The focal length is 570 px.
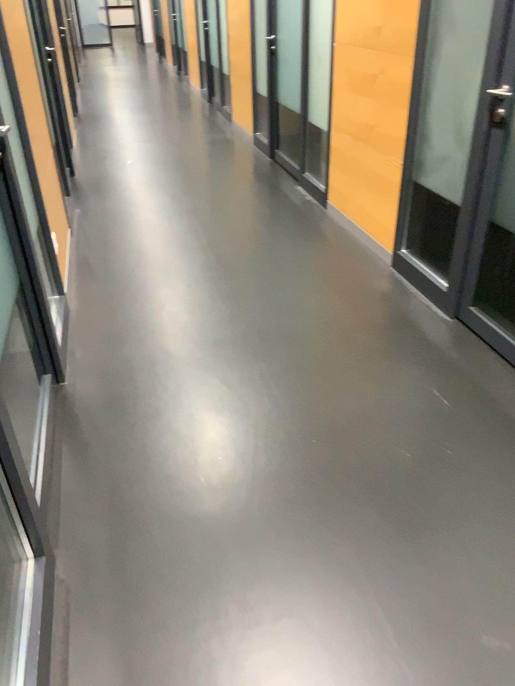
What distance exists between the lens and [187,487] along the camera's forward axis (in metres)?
1.85

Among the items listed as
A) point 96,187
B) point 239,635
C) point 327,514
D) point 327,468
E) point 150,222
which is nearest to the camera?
point 239,635

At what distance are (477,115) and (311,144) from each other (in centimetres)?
226

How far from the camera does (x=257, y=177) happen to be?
491 centimetres

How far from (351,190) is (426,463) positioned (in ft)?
7.48

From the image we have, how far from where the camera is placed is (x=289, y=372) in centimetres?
240

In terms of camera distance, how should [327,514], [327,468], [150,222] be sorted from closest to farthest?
[327,514] → [327,468] → [150,222]

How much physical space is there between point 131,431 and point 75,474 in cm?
26

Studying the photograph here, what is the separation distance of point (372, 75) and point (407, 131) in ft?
1.58

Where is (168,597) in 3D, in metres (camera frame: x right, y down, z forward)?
(-0.23, 0.70, 1.52)

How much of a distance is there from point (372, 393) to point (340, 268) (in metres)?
1.21

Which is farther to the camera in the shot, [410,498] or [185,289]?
[185,289]

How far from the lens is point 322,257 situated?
11.2 ft

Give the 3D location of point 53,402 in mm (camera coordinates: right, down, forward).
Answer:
(-812, 266, 2283)

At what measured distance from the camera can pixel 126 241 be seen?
12.3ft

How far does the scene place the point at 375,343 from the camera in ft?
8.44

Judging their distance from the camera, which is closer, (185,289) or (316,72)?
(185,289)

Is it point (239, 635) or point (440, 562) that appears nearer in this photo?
point (239, 635)

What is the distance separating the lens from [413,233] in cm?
324

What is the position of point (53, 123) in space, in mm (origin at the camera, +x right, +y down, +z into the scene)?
(-1340, -1404, 3768)

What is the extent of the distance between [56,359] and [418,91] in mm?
2170

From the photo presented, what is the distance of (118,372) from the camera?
244 cm

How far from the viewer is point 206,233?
3811mm
